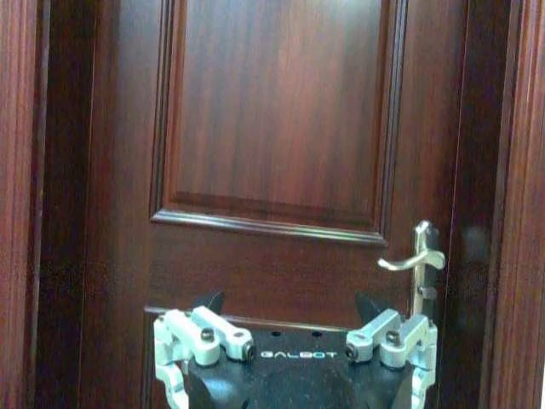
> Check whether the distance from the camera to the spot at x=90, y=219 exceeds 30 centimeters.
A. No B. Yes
B. Yes
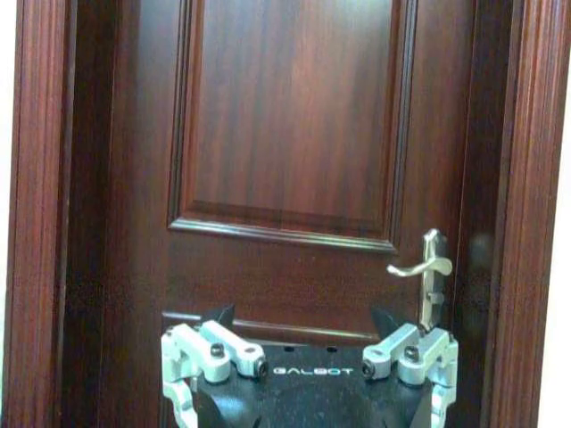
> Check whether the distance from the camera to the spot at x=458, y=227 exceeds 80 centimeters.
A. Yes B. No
B. No
